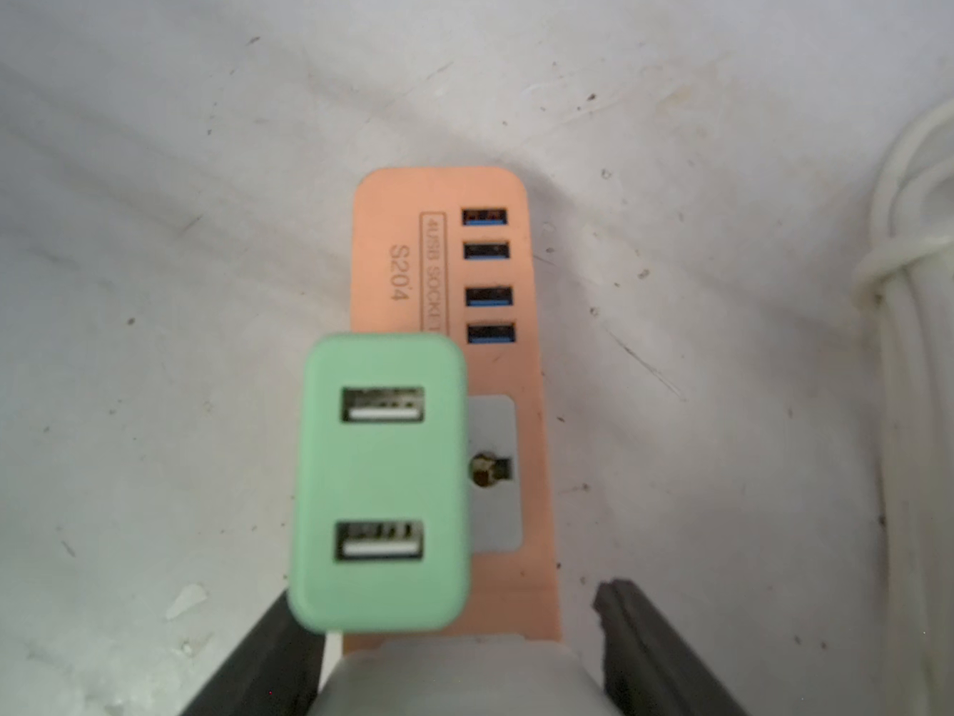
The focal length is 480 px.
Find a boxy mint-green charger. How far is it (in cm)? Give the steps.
Position in the image: (380, 477)
Opposite edges: (297, 483), (470, 483)
Span in the image = 470 - 297 = 173 px
True span ~ 2.5 cm
Distance = focal length * true span / span in the image = 480 * 2.5 / 173 = 6.9 cm
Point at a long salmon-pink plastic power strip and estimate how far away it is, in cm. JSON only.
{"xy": [380, 214], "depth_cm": 12.8}
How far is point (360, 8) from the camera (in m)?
0.185
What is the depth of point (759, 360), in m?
0.155
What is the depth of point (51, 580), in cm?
13.2
